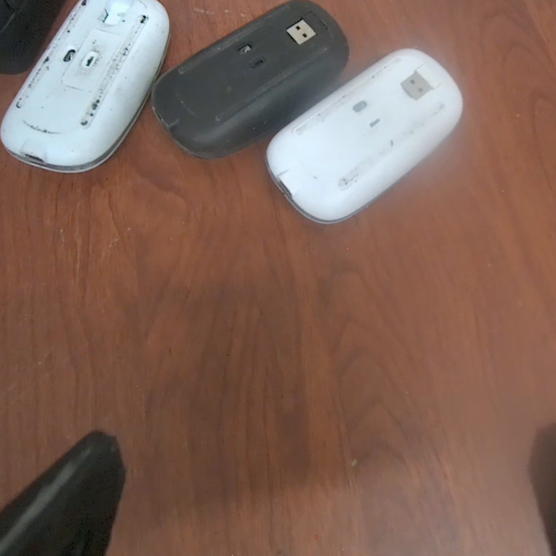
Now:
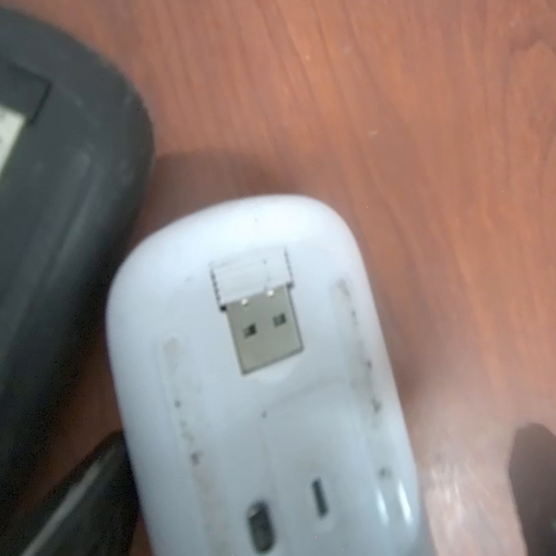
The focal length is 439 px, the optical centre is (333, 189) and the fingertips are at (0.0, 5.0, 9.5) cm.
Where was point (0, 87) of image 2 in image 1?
[314, 24]
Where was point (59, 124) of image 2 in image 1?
[323, 36]
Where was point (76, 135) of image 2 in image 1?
[328, 35]
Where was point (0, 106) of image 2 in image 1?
[310, 27]
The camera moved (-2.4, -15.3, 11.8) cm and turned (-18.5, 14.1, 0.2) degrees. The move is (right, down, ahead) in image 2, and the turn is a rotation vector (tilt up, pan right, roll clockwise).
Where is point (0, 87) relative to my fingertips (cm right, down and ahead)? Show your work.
In image 1: (314, 24)
Lens distortion: small, but non-square pixels can throw off triangulation
Depth by eye: about 7.8 cm
Right of the camera = (x - centre x) * depth / focal length = (0 - 333) * 7.8 / 439 = -5.9 cm
Down from the camera = (y - centre y) * depth / focal length = (87 - 189) * 7.8 / 439 = -1.8 cm
Offset = (right, down, depth) - fingertips = (-5.9, -1.8, 7.8) - (0.0, 5.0, 9.5) = (-5.9, -6.8, -1.7) cm
If I closed now, would that point be between the fingertips? no
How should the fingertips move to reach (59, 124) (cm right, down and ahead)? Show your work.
In image 1: (323, 36)
Lens distortion: small, but non-square pixels can throw off triangulation
Depth by eye: about 8.0 cm
Right of the camera = (x - centre x) * depth / focal length = (59 - 333) * 8.0 / 439 = -5.0 cm
Down from the camera = (y - centre y) * depth / focal length = (124 - 189) * 8.0 / 439 = -1.2 cm
Offset = (right, down, depth) - fingertips = (-5.0, -1.2, 8.0) - (0.0, 5.0, 9.5) = (-5.0, -6.2, -1.5) cm
If I closed now, would that point be between the fingertips? no
